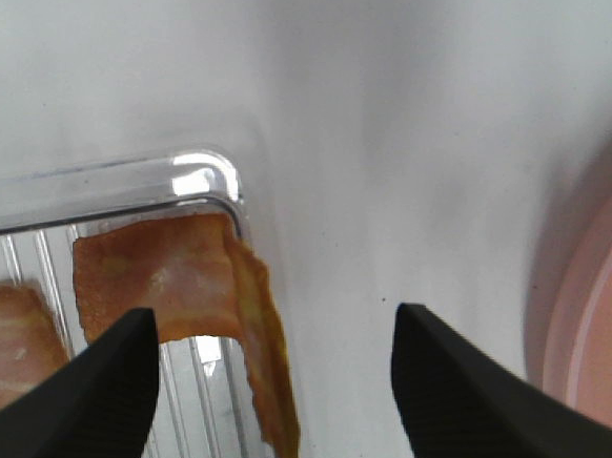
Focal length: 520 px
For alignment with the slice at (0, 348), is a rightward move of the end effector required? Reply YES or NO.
NO
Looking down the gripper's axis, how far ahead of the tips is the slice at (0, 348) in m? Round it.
To be level with the slice at (0, 348), the gripper must still advance 0.05 m.
